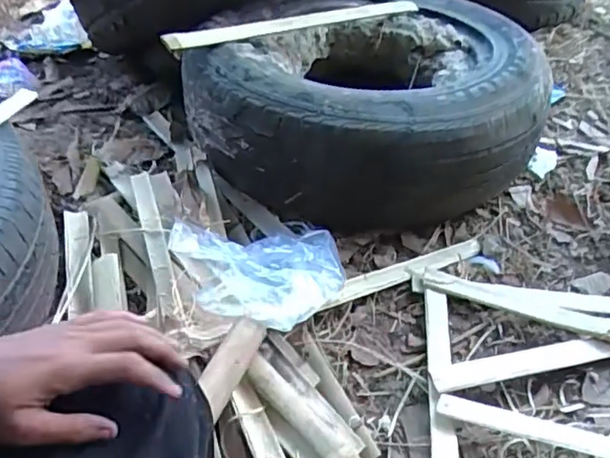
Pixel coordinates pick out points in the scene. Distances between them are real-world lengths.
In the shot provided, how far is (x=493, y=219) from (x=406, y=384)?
1.106 ft

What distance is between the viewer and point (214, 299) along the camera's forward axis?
0.655 meters

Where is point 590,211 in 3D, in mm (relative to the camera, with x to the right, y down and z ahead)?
(470, -29, 932)

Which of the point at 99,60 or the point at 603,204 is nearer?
the point at 603,204

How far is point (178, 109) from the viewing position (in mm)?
1101

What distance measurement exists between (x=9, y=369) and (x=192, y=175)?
51.6 centimetres

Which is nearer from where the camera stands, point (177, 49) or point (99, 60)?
point (177, 49)

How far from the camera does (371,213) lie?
822 millimetres

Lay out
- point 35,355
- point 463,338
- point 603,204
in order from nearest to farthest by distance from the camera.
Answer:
point 35,355, point 463,338, point 603,204

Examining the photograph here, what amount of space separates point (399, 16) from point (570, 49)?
0.555 meters

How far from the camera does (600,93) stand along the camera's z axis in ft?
3.973

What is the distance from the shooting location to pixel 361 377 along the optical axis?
0.691m

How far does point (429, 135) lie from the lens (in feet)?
2.399

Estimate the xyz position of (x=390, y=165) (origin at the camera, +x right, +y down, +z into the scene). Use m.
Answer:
(0.112, -0.082, 0.751)

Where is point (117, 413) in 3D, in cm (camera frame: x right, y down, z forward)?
(-12.9, 12.7, 40.7)

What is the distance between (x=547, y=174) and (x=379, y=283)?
0.414 metres

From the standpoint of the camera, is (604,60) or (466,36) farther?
(604,60)

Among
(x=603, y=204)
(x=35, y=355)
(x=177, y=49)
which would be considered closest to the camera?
(x=35, y=355)

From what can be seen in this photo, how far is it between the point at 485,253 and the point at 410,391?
0.259 metres

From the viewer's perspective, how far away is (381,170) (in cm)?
75.8

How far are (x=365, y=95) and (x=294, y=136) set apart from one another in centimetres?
10.5

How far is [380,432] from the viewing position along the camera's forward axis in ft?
2.084

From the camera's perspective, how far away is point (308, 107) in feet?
2.427
